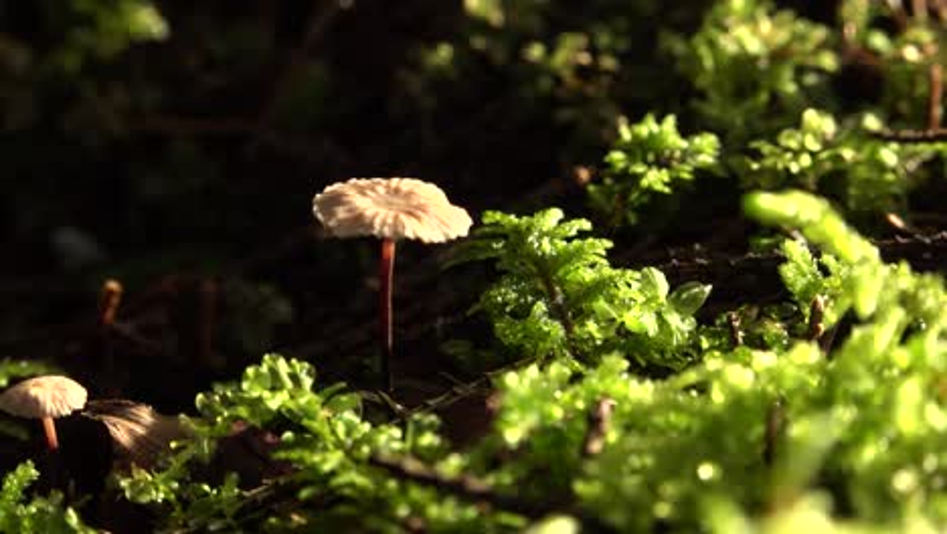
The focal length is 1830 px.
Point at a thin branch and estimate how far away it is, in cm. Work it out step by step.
Position in the image: (460, 486)
Edges: (371, 458), (561, 510)
Apparent span = √((561 − 371)² + (510 − 458)²) = 197 px
True span ≈ 1.7 cm
Depth = focal length × true span ÷ apparent span = 1830 × 1.7 ÷ 197 = 15.8 cm
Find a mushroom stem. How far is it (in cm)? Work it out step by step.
Position in the image: (387, 310)
Edges: (385, 389), (387, 237)
Apparent span = √((387 − 385)² + (389 − 237)²) = 152 px
True span ≈ 1.7 cm
Depth = focal length × true span ÷ apparent span = 1830 × 1.7 ÷ 152 = 20.5 cm
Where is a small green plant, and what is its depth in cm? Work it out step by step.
Position in the image: (579, 296)
Edges: (468, 249), (693, 340)
Apparent span = √((693 − 468)² + (340 − 249)²) = 243 px
True span ≈ 2.7 cm
Depth = focal length × true span ÷ apparent span = 1830 × 2.7 ÷ 243 = 20.3 cm
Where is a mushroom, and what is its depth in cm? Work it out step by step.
Position in the image: (389, 227)
Edges: (385, 179), (391, 387)
Apparent span = √((391 − 385)² + (387 − 179)²) = 208 px
True span ≈ 2.2 cm
Depth = focal length × true span ÷ apparent span = 1830 × 2.2 ÷ 208 = 19.4 cm
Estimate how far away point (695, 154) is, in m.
0.242
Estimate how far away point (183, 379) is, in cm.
26.2
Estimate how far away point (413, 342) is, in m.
0.222
